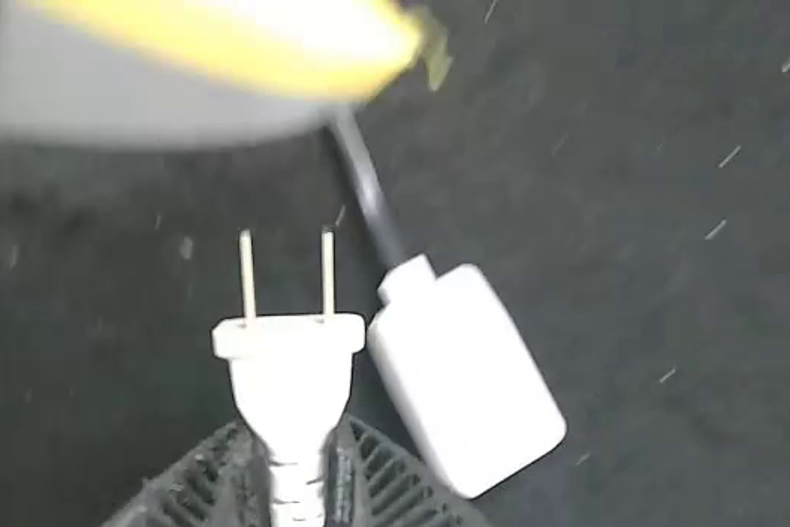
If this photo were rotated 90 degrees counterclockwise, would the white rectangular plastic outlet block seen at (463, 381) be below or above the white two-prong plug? Above.
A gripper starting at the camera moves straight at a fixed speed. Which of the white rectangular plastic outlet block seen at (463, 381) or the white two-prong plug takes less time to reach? The white two-prong plug.
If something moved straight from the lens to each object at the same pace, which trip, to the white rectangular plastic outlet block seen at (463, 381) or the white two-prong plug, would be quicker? The white two-prong plug.
